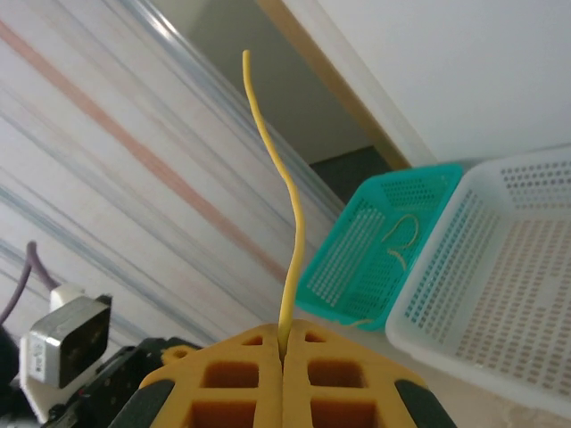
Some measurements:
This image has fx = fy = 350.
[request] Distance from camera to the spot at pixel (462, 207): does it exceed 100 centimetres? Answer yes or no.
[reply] No.
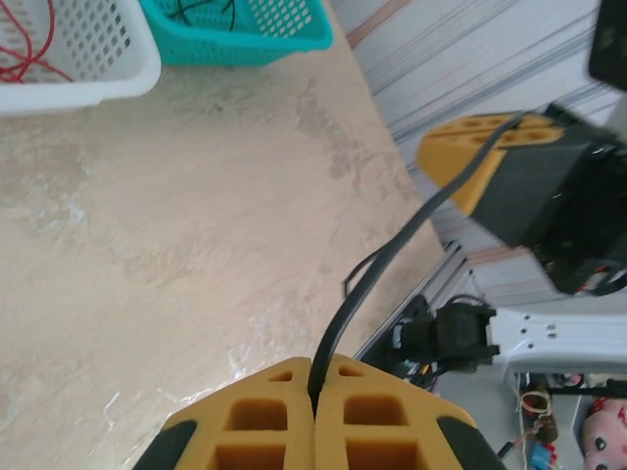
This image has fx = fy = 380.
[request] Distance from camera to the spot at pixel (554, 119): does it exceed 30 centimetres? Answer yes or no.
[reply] No.
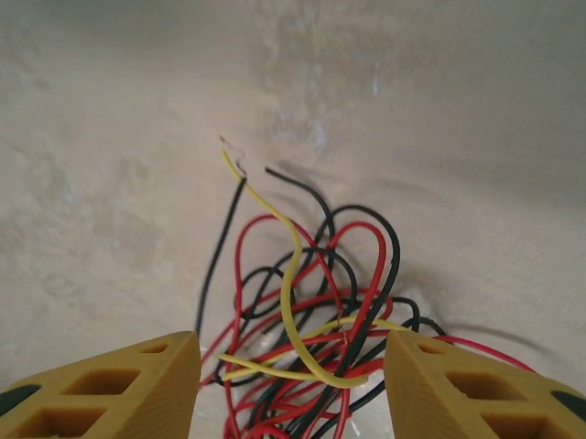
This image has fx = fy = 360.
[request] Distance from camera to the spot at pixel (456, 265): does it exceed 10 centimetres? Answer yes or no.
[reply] Yes.
